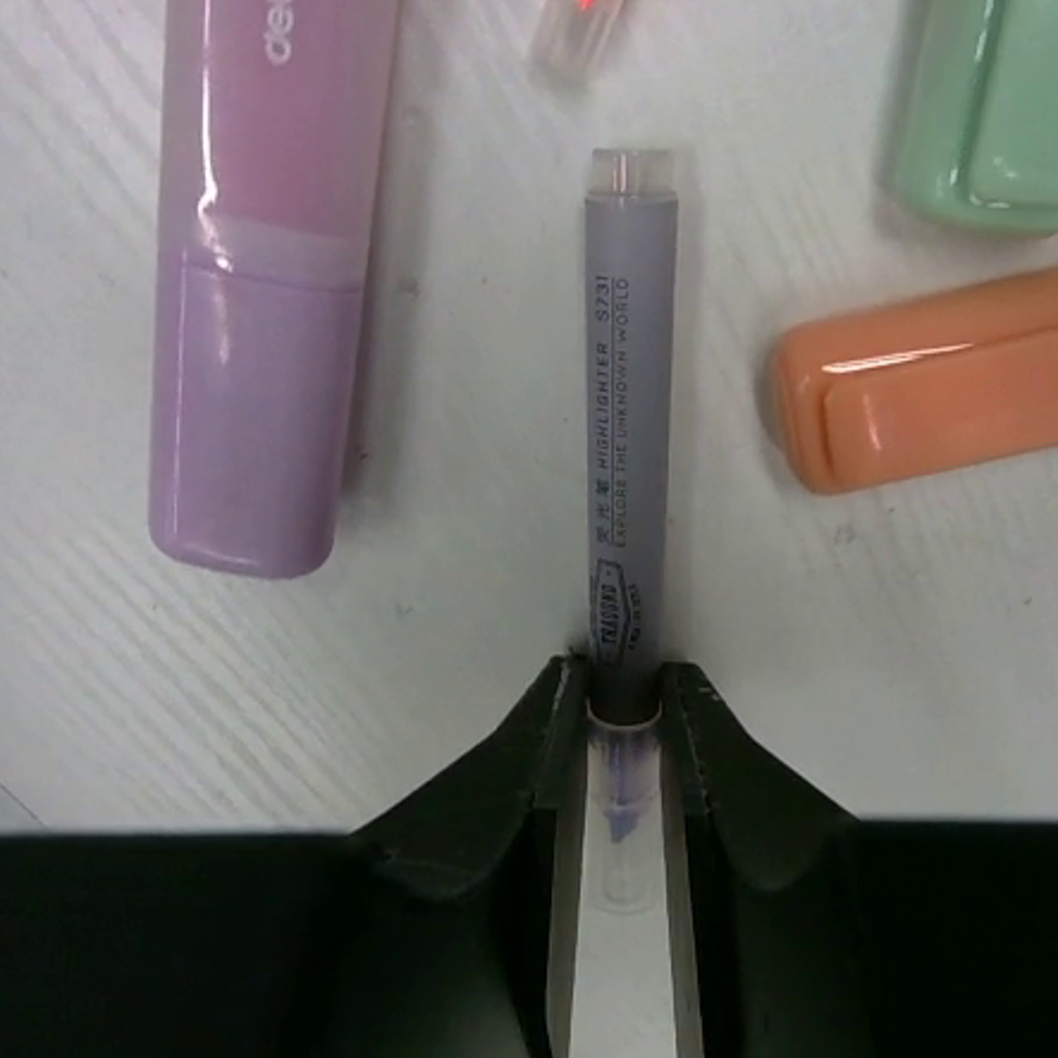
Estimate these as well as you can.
[request] Looking at this photo, what's the depth of the purple marker?
[reply] 0.109 metres
[request] ok so the purple pen and the table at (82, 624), which one is further away from the camera in this shot
[reply] the table
[request] How wide must the gripper open to fit around the purple pen?
[reply] 0.011 metres
[request] Find the real distance, not the image one, between the table and the purple marker at (261, 290).
[reply] 0.067 metres
